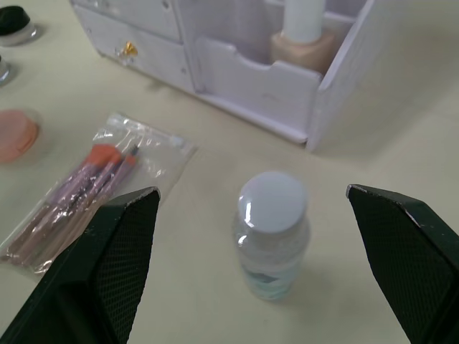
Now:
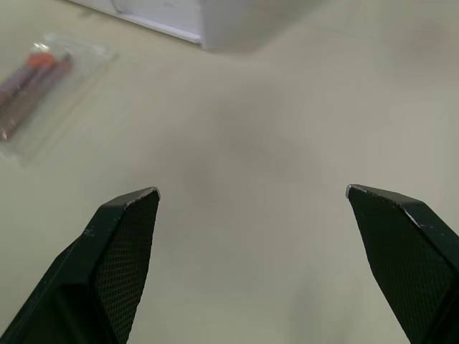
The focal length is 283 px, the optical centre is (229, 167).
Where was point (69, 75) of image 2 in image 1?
[137, 178]
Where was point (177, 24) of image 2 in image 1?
[277, 118]
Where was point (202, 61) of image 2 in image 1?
[309, 169]
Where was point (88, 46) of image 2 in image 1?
[159, 134]
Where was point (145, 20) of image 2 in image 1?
[231, 105]
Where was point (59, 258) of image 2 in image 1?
on the gripper
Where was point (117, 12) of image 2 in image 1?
[196, 91]
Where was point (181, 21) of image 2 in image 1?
[285, 116]
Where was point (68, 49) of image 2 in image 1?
[135, 139]
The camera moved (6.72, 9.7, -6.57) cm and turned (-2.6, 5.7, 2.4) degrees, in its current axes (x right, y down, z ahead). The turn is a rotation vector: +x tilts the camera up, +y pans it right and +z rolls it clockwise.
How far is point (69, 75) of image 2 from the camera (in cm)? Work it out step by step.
In image 1: (137, 178)
Lens distortion: small
With the camera's turn undone = (137, 178) rotated by (2.6, -5.7, -2.4) degrees = (105, 170)
Parallax in y = 170 - 75 = 95 px
Pixels from centre = 170 - 167 = 3 px
Depth = (focal length * move down - pixels from centre * move ahead) / parallax = (283 * 9.7 - 3 * (-6.57)) / 95 = (2745.1 - (-19.71)) / 95 = 2764.81 / 95 = 29.1 cm
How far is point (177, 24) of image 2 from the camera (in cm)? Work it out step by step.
In image 1: (277, 118)
Lens distortion: small
With the camera's turn undone = (277, 118) rotated by (2.6, -5.7, -2.4) degrees = (246, 104)
Parallax in y = 104 - 24 = 80 px
Pixels from centre = 104 - 167 = -63 px
Depth = (focal length * move down - pixels from centre * move ahead) / parallax = (283 * 9.7 - (-63) * (-6.57)) / 80 = (2745.1 - 413.91) / 80 = 2331.19 / 80 = 29.1 cm
